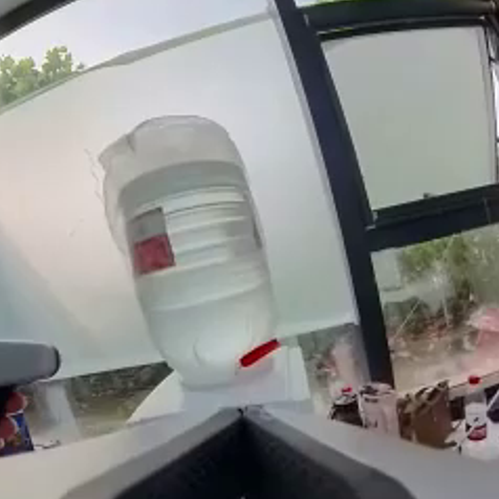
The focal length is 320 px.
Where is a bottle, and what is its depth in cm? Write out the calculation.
Pixel: (189, 246)
Endpoints: (154, 118), (229, 380)
Span in the image = sqrt((229 - 154)**2 + (380 - 118)**2) = 273 px
Physical span ~ 45.6 cm
Distance = focal length * physical span / span in the image = 320 * 45.6 / 273 = 53.5 cm
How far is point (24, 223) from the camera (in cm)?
120.4
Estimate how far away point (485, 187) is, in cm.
93.1
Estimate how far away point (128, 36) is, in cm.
116.9
